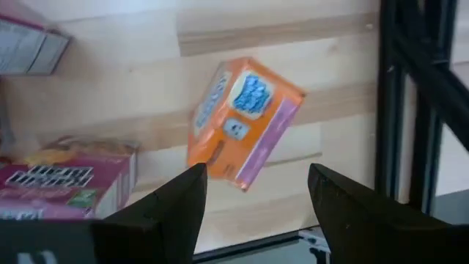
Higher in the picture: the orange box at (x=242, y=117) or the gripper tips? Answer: the orange box at (x=242, y=117)
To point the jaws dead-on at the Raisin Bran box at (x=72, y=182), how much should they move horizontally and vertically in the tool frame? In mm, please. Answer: left: 123, down: 33
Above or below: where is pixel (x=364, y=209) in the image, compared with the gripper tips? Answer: below
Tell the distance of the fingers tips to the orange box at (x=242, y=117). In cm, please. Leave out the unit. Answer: 3.6
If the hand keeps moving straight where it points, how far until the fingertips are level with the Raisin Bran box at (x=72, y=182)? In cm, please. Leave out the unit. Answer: 4.3
